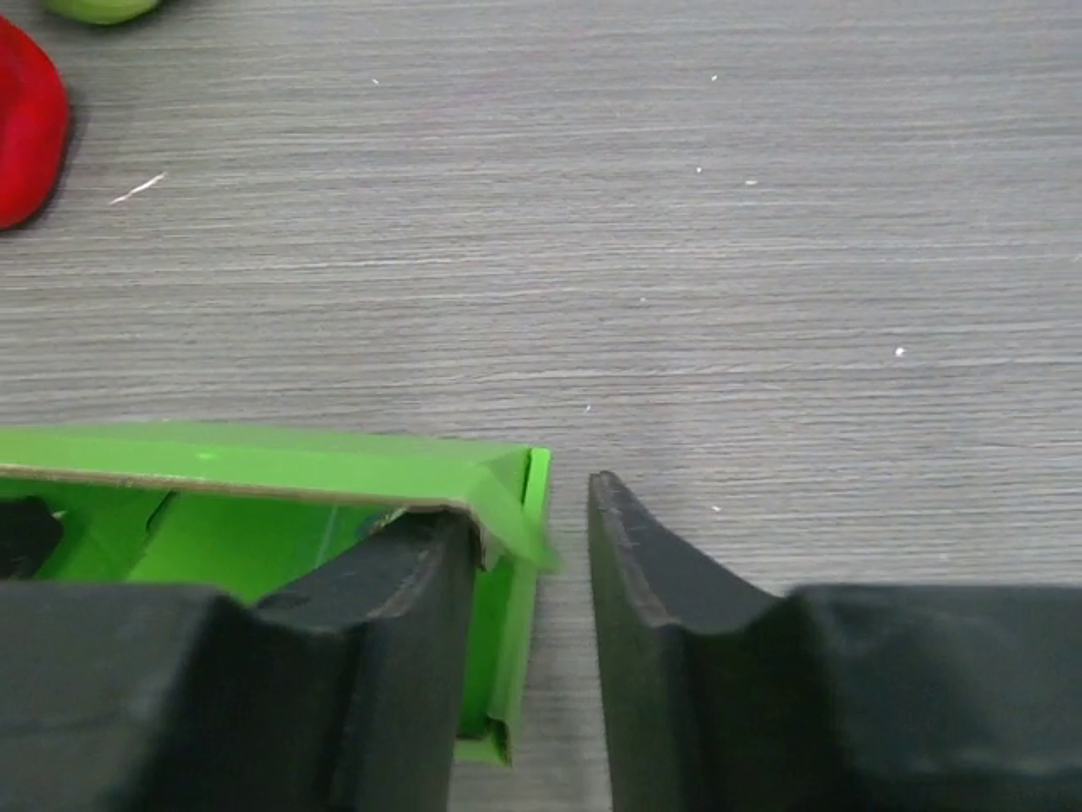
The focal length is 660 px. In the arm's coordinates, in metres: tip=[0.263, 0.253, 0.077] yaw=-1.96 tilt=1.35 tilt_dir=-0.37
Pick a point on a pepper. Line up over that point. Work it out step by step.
Pepper: pixel (36, 114)
Going straight down, the gripper lands at: (548, 554)
Offset right in the picture: about -0.203 m
Offset up in the picture: about 0.171 m
Picture right, in the arm's axes = (cos(yaw), sin(yaw)) = (cos(-1.96), sin(-1.96)) = (-0.379, -0.925)
Picture up, in the arm's axes = (-sin(yaw), cos(yaw)) = (0.925, -0.379)
Move = offset right * picture right + offset up * picture up = -0.203 * (-0.379, -0.925) + 0.171 * (0.925, -0.379) = (0.235, 0.123) m
New position = tip + move = (0.263, 0.253) + (0.235, 0.123) = (0.498, 0.376) m
Length of the move = sqrt(0.235^2 + 0.123^2) = 0.265 m
Lined up to begin with (within 0.02 m)? 0.265 >= 0.02, so no
